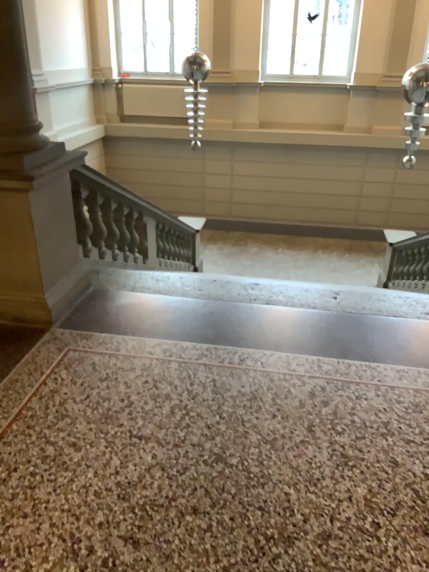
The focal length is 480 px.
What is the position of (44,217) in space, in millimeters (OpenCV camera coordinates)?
(-915, -341, 2596)

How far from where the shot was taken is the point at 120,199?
409cm

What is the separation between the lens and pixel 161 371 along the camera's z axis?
2436mm

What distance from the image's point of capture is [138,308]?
3.00 m

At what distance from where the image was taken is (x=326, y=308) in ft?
9.91

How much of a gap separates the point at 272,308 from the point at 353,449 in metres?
1.19

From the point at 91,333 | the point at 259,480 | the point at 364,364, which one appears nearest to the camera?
the point at 259,480

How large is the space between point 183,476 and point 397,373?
4.07 feet

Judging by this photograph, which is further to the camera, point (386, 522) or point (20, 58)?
point (20, 58)

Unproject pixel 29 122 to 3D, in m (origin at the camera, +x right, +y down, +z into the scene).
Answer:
(-0.97, -0.83, 2.53)

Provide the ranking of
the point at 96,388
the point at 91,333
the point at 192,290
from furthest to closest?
1. the point at 192,290
2. the point at 91,333
3. the point at 96,388

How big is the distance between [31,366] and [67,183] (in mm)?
1108

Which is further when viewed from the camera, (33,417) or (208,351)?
(208,351)

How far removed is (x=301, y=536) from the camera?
1604 millimetres

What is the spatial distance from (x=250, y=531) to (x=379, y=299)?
6.33ft

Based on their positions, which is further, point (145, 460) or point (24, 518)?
point (145, 460)

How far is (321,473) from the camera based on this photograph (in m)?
1.85

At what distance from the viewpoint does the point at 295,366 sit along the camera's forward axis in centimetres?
248

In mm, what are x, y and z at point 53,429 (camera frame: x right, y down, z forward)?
(-681, 635, 2039)

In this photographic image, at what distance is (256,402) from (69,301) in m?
1.40

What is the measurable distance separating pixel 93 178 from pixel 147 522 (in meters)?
2.70

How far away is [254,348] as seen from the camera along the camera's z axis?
2633 millimetres

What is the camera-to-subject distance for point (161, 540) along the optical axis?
1584 millimetres
